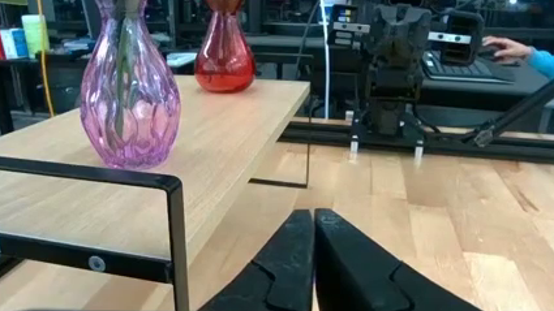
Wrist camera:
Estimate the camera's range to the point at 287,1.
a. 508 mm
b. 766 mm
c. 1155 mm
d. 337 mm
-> c
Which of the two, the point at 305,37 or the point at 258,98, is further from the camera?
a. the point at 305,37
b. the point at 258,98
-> a
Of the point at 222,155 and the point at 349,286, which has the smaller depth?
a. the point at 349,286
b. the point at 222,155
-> a
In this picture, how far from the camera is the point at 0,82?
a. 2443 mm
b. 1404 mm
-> a
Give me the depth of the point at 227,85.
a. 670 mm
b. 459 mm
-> b
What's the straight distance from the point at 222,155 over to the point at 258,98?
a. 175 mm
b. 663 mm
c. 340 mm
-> a
